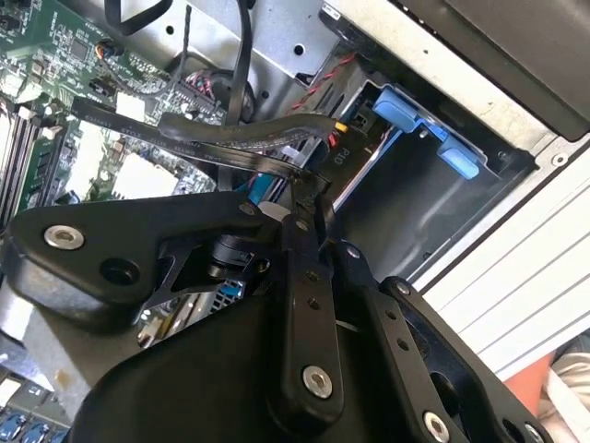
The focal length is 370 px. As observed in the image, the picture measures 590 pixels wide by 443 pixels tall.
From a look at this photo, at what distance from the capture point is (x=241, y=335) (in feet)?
0.249

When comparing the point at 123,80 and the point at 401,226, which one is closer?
the point at 401,226

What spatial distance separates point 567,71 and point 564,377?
0.675 meters

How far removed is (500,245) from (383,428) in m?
0.319

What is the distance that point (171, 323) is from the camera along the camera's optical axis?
36.0 centimetres

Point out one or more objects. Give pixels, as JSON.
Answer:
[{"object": "flat black wire", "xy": [213, 138]}]

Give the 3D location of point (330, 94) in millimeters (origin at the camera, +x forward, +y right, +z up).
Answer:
(187, 19, 65)

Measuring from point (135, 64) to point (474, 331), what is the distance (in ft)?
1.334

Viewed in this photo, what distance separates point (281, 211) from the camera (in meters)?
0.126

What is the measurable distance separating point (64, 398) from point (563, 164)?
0.157 metres

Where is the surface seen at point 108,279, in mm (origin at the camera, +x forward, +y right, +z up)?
(69, -35, -11)

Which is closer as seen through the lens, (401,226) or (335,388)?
(335,388)

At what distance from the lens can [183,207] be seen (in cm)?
9.6

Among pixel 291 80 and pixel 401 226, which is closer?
pixel 401 226

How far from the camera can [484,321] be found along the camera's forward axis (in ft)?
1.246

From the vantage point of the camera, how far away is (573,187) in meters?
0.302

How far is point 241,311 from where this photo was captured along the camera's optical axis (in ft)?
0.270

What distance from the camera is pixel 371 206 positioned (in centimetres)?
24.3
